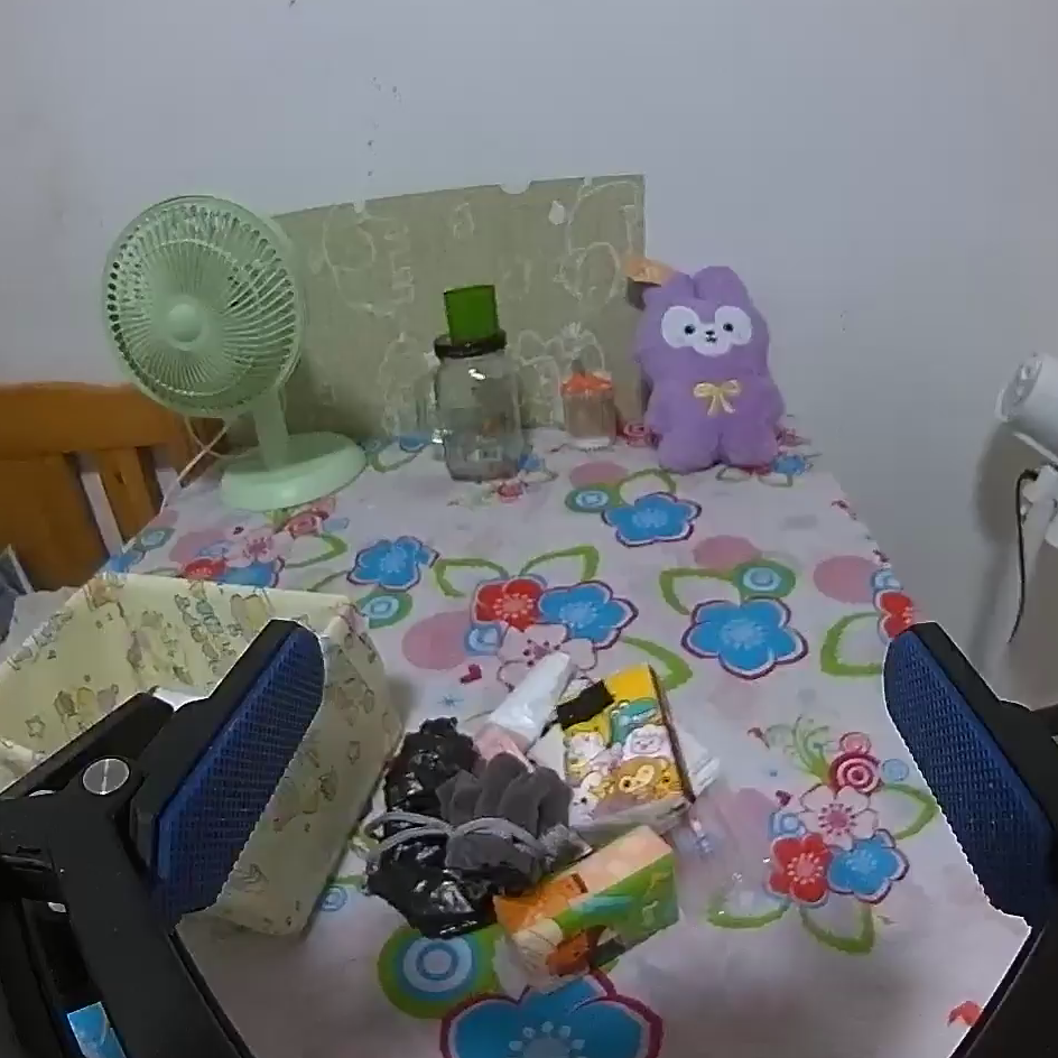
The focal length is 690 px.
The box at (610,901) vs the purple plush: which one is larger in actual size?
The purple plush.
Which way across the photo must the green fan be dragged so that it reaches the purple plush? Answer right or left.
Right.
Moving the box at (610,901) horizontally to reach the green fan: right or left?
Left.
Relative to the photo, should the box at (610,901) be pushed down or up so it arrives at the purple plush?
Up.
Does the box at (610,901) lie closer to the camera than the purple plush, or farther from it?
Closer.
hey, quick one: if someone slid the box at (610,901) over to the green fan, would it be getting closer to the camera or farther from it?
Farther.
